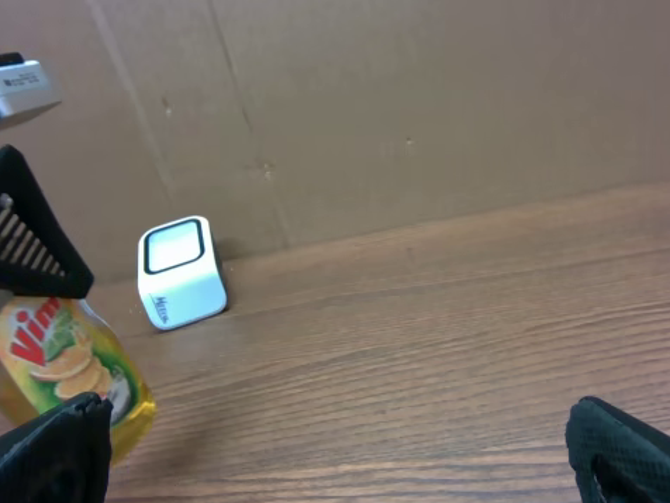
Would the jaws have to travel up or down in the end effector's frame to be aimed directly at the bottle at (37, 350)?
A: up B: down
B
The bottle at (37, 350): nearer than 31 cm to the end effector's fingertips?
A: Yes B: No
A
